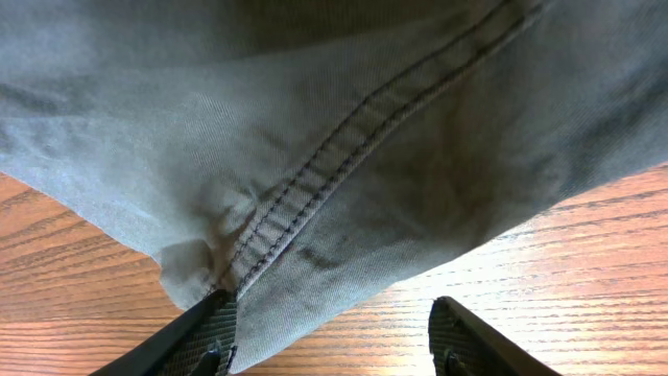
Estimate the distance between the camera and the grey shorts near <344, 136>.

about 0.093 m

How far from the camera would you say the surface at <209, 79> is?

about 0.089 m

Depth check: which is nearer the camera, the surface at <72, 277> or the surface at <243, 300>?

the surface at <243, 300>

Is the surface at <36, 233> further back in the scene than the surface at <480, 248>?

yes

If you measured straight from the grey shorts near <344, 136> to the surface at <243, 300> with a ruler, what would you get?

about 0.067 m

Is the surface at <631, 78> nearer than 0.043 m to the camera or not?

no

How far off is the surface at <347, 59> from whoever took this picture?

about 0.083 m

Estimate the true distance between the surface at <72, 277> and the surface at <209, 79>.

about 0.126 m

